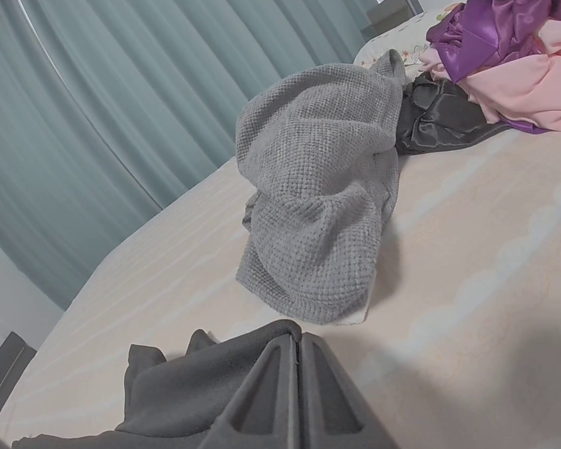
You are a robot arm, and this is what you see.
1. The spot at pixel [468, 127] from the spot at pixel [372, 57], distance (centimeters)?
74.7 centimeters
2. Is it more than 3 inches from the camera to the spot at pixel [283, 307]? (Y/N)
Y
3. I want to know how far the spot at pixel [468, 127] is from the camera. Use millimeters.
181 millimeters
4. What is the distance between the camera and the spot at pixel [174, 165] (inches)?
52.2 inches
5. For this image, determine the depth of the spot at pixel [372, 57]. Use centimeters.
72.1 centimeters
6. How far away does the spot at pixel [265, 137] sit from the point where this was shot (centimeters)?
18.4 centimeters
